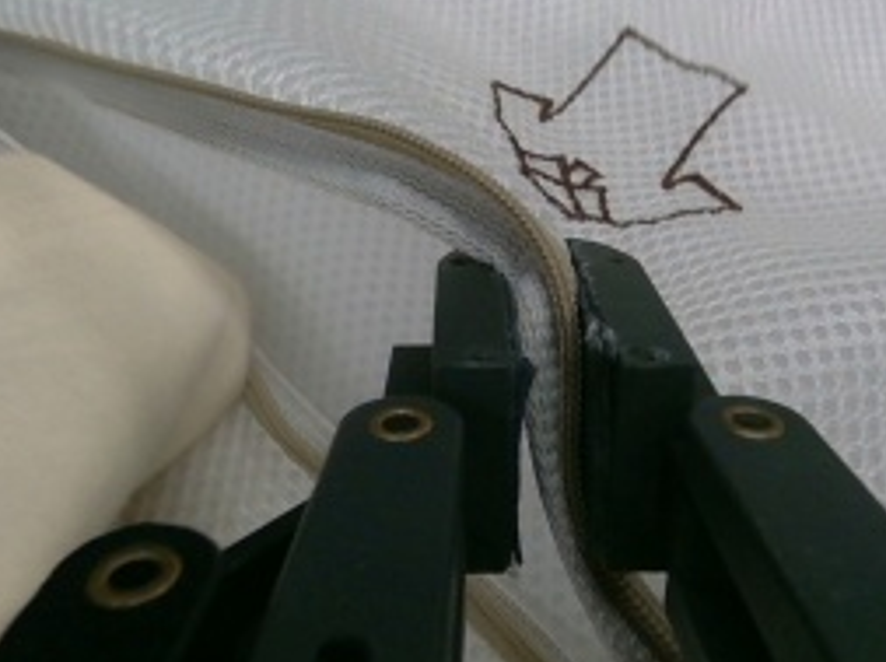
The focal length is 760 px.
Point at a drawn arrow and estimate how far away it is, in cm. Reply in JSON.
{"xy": [625, 127], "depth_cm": 20.2}
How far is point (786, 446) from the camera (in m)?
0.069
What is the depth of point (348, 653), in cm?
4.9
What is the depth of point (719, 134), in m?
0.201
